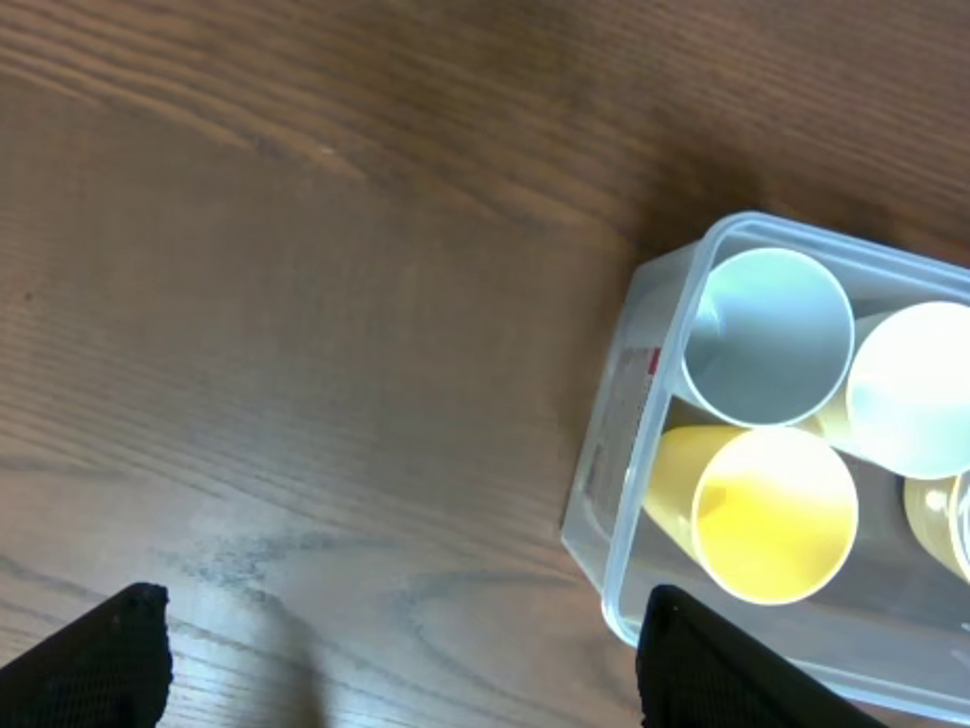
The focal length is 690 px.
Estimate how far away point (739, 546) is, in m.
0.314
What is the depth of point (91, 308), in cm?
35.0
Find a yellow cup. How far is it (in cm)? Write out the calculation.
Position in the image: (752, 493)
Endpoints: (751, 430), (751, 602)
Apparent span = 602 − 430 = 172 px
True span ≈ 7.4 cm
Distance from the camera = focal length × true span / apparent span = 690 × 7.4 / 172 = 29.7 cm
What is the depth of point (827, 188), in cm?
37.4
